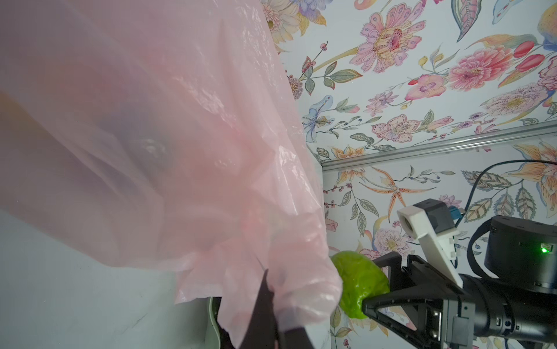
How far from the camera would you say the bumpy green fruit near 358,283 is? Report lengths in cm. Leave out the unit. 24.0
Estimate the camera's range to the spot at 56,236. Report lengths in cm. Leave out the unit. 15.0
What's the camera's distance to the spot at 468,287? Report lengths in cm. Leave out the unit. 22.9
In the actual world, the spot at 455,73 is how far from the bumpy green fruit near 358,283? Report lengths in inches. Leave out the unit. 22.4
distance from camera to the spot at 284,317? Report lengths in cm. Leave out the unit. 6.7
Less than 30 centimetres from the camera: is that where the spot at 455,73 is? No
